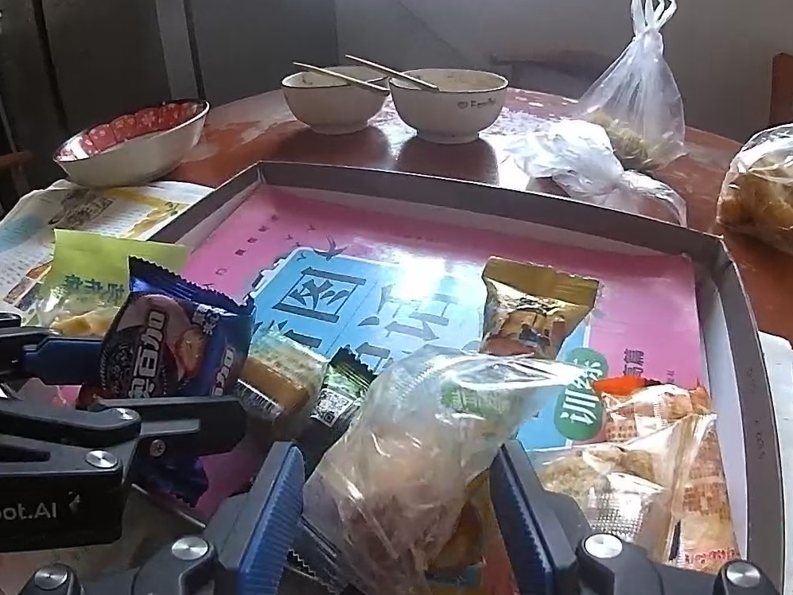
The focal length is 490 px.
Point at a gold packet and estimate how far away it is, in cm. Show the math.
Location: (533, 304)
Opposite edges: (484, 303), (582, 322)
Size in the image = √((582 - 484)² + (322 - 303)²) = 100 px
True size ≈ 3.6 cm
Depth = focal length × true size / size in the image = 490 × 3.6 / 100 = 17.6 cm
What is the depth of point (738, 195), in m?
0.31
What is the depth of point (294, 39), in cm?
106.0
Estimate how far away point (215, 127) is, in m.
0.54
